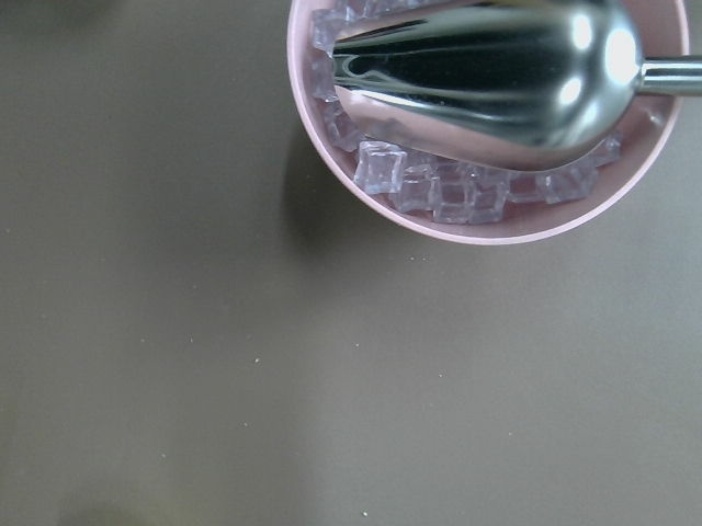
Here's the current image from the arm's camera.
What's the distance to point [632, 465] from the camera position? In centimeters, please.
Close to 34cm.

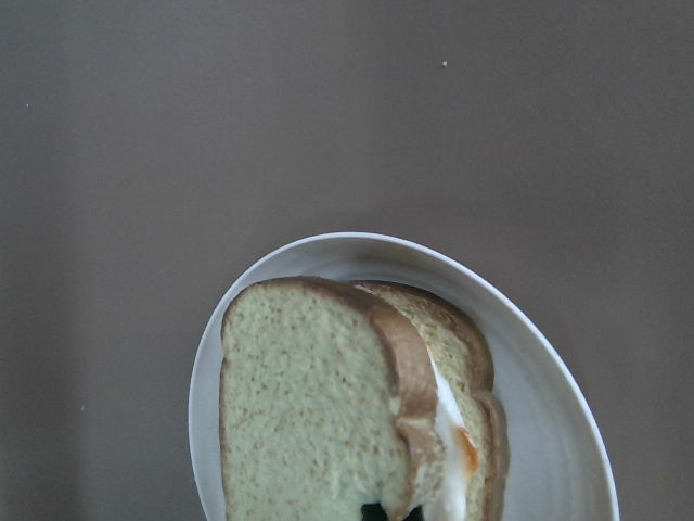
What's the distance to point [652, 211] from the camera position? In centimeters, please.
Close to 17cm.

